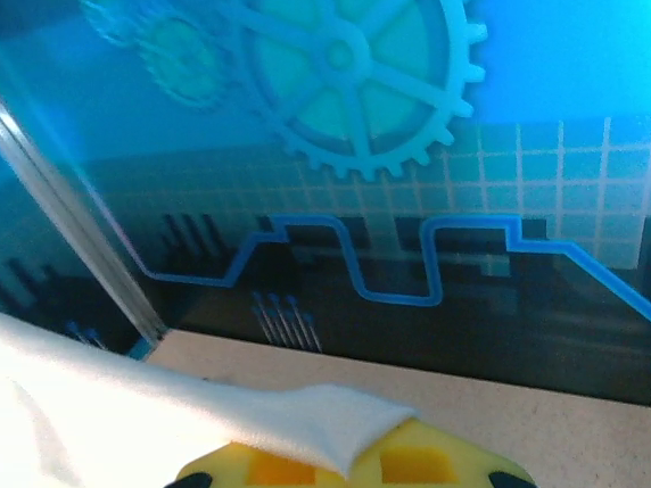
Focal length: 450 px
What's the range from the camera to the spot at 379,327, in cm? about 69.1 cm
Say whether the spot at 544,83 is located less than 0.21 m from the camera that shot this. no
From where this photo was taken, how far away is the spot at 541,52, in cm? about 37.6 cm
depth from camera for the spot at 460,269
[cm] about 55.6 cm
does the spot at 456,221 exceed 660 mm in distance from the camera no
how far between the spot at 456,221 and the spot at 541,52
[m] about 0.197 m
